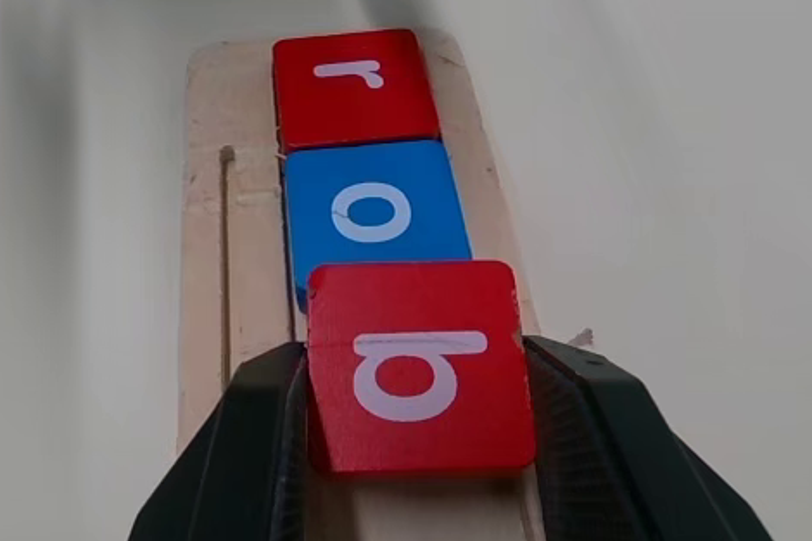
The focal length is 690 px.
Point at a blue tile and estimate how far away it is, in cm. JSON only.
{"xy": [379, 203], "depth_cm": 11.8}
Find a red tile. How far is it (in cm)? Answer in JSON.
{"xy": [417, 360], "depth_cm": 9.4}
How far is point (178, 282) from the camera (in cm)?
13.2
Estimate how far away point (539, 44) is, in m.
0.163
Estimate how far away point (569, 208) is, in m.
0.137
